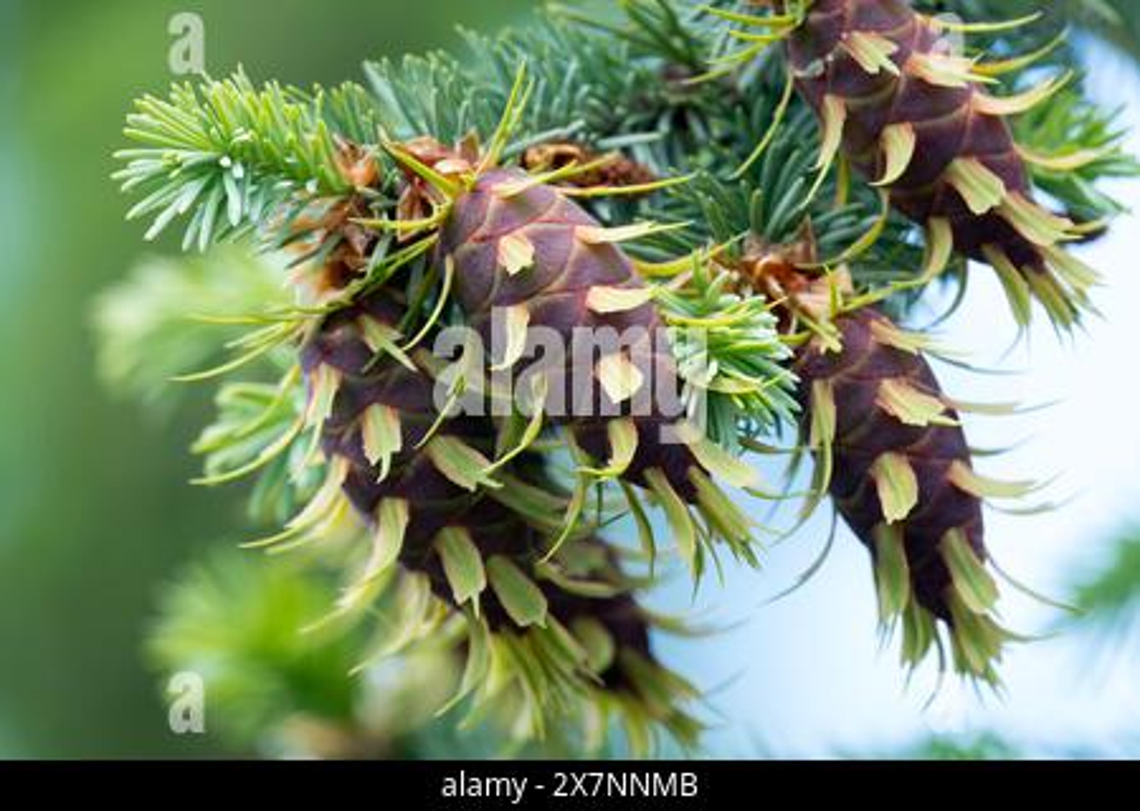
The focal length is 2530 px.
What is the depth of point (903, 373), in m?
0.306
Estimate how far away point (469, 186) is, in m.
0.301
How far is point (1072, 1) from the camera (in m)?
0.363
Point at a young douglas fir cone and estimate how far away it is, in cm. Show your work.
Location: (480, 543)
Edges: (312, 335), (647, 746)
Size in the image = √((647 - 312)² + (746 - 335)²) = 530 px
Actual size ≈ 6.5 cm
Depth = focal length × actual size / size in the image = 2530 × 6.5 / 530 = 31.0 cm
